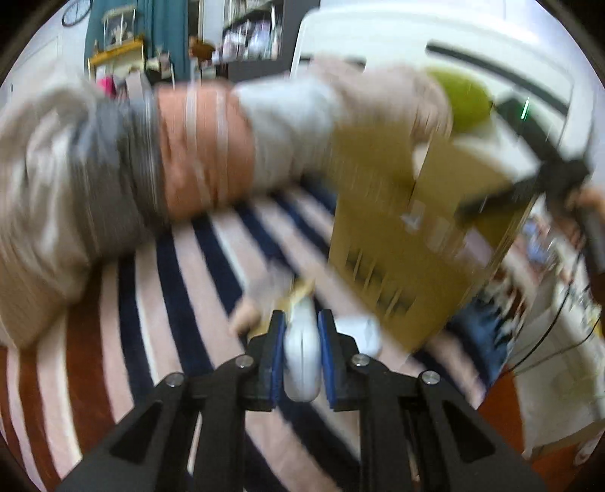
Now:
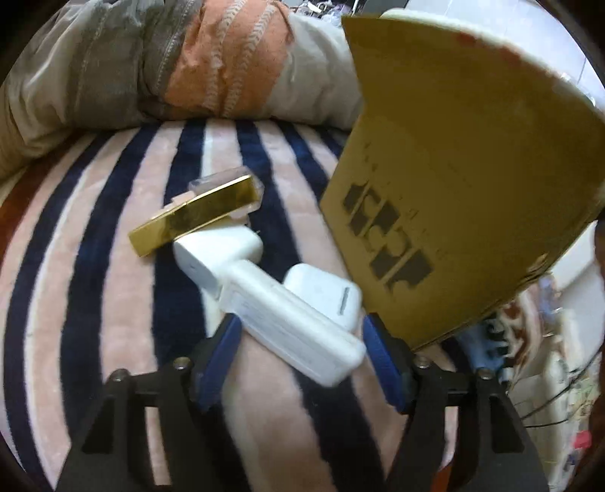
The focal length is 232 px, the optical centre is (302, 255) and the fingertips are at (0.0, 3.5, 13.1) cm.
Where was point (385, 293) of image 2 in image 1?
[393, 314]
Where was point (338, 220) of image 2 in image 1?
[348, 276]
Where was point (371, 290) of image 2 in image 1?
[384, 315]
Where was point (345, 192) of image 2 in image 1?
[345, 255]
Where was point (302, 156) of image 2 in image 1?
[300, 221]
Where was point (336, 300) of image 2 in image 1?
[364, 331]
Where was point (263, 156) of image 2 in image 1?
[273, 235]
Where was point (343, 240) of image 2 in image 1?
[355, 287]
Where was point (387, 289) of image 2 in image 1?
[393, 313]
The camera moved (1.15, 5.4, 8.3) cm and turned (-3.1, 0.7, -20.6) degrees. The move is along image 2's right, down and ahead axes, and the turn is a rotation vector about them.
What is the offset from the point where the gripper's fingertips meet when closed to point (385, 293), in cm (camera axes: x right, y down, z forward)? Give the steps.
In image 1: (393, 314)
Lens distortion: too large to triangulate
Estimated depth ≈ 14.0 cm
Right of the camera ≈ 5.3 cm
Down from the camera ≈ 2.4 cm
From the fingertips = (right, down, depth) − fingertips = (5.3, 2.4, 14.0) − (0.0, 3.5, 13.1) = (5.3, -1.1, 0.9) cm
Would closing now pinch that exact spot? no
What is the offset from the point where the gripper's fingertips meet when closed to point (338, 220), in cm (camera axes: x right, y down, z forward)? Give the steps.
In image 1: (348, 276)
Lens distortion: small
Without the rotation = (348, 276) rotated by (3.1, -0.7, 20.6) degrees = (337, 278)
Parallax in y = 278 − 220 = 58 px
Pixels from centre = 278 − 255 = 23 px
Depth = (focal length × move down − pixels from centre × move ahead) ÷ parallax = (232 × 5.4 − 23 × 8.3) ÷ 58 = (1252.8 − 190.9) ÷ 58 = 1061.9 ÷ 58 = 18.3 cm
Right of the camera = (x − centre x) × depth ÷ focal length = (338 − 302) × 18.3 ÷ 232 = 2.8 cm
Down from the camera = (y − centre y) × depth ÷ focal length = (220 − 255) × 18.3 ÷ 232 = -2.8 cm
From the fingertips = (right, down, depth) − fingertips = (2.8, -2.8, 18.3) − (0.0, 3.5, 13.1) = (2.8, -6.3, 5.2) cm
Would closing now pinch that exact spot? no
